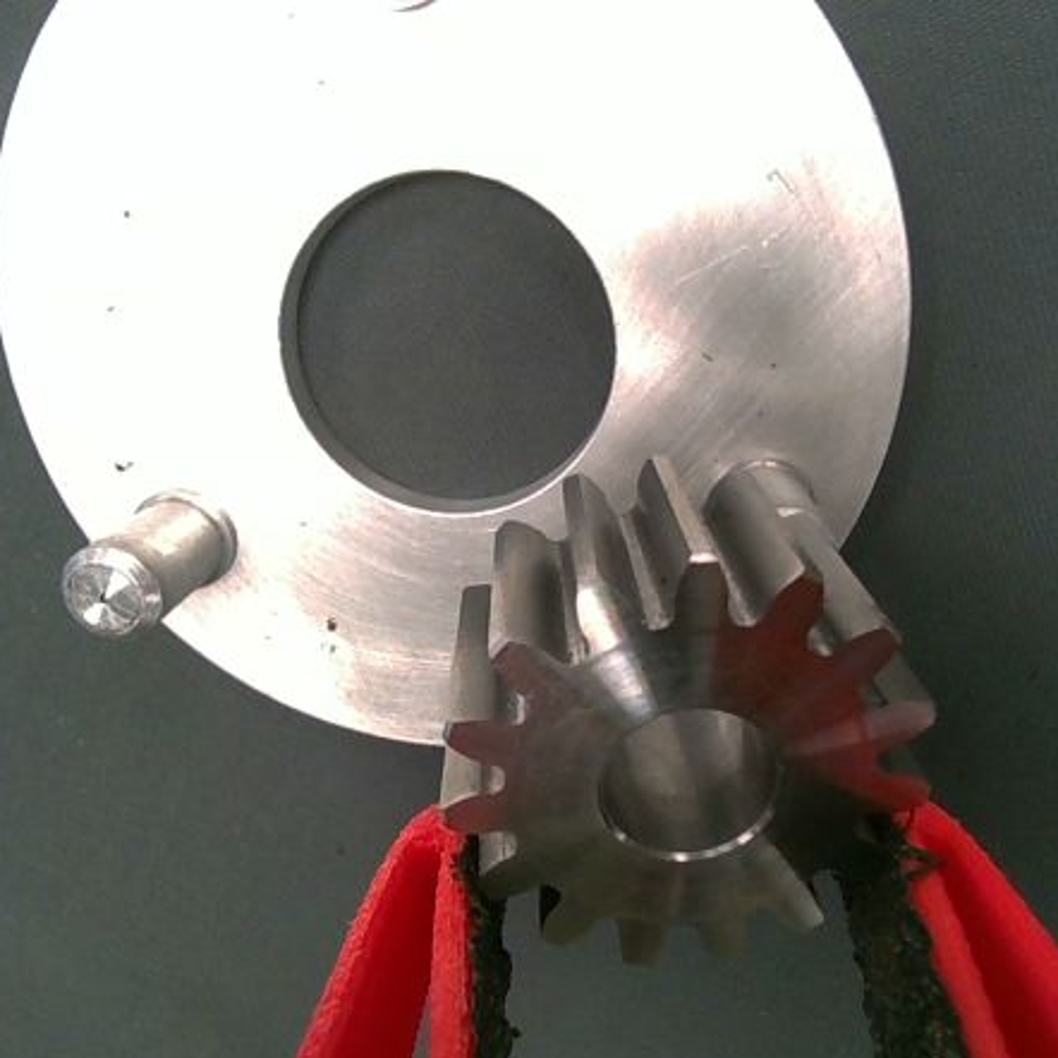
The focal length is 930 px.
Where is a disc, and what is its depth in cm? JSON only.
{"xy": [697, 137], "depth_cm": 12.4}
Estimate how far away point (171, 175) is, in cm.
12.8
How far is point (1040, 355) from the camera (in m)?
0.14
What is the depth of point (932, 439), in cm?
14.7
